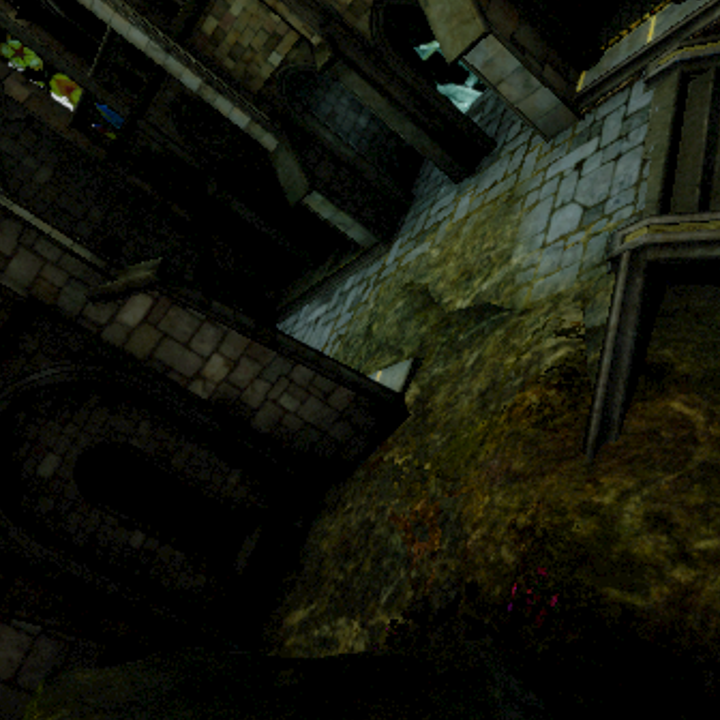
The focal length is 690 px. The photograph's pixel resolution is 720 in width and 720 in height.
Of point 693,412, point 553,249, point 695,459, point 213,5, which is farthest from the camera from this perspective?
point 213,5

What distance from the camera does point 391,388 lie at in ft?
36.3

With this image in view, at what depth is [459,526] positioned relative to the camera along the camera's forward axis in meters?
7.85

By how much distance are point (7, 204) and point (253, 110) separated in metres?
8.07

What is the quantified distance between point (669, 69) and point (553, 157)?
2.34 metres

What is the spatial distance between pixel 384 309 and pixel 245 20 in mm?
6671

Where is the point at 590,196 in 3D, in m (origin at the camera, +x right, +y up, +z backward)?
(3.53, 2.53, -10.38)

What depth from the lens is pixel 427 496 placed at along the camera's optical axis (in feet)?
28.7

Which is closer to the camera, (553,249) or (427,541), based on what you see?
(427,541)

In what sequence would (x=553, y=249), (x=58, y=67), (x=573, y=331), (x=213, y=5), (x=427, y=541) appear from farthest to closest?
(x=58, y=67) → (x=213, y=5) → (x=553, y=249) → (x=573, y=331) → (x=427, y=541)

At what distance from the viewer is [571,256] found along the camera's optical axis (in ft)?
32.4

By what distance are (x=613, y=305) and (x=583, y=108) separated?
545cm

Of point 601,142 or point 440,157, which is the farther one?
point 440,157

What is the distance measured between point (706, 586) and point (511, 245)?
272 inches

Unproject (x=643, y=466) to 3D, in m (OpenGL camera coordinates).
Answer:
(2.85, -1.05, -6.91)

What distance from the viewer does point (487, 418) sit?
344 inches

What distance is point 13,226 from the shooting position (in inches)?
339

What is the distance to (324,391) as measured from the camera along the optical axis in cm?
1018

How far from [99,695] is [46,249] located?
18.3 ft

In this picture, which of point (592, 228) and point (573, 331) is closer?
point (573, 331)

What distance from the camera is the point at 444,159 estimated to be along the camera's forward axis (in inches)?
585

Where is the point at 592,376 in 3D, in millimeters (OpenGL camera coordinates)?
(2748, -173, -8089)

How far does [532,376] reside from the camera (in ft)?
28.0
